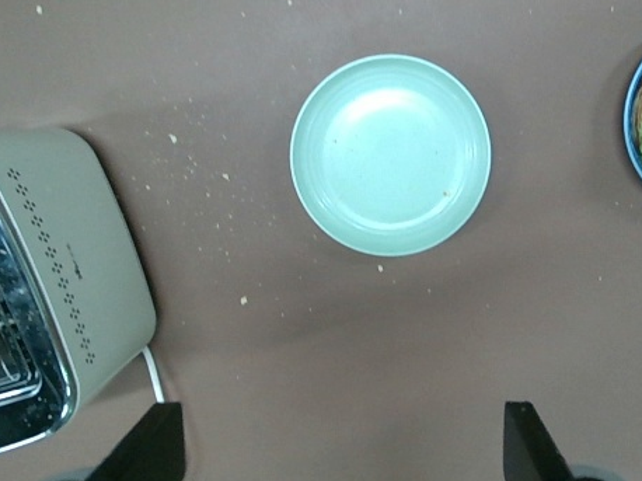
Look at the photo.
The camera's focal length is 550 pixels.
[request] Before grasping the blue plate at 390,156, should you move the gripper right? Write 1 for yes and 0 for no.
[reply] 1
[request] How far does the toaster at 41,307 sit from the gripper fingertips? A rough figure will do. Reply in plain English.
[reply] Distance is 13 in.
[request] Depth estimate for the blue plate at 390,156, please. A rough figure will do. Reply in plain English.
[reply] Maybe 22 in.
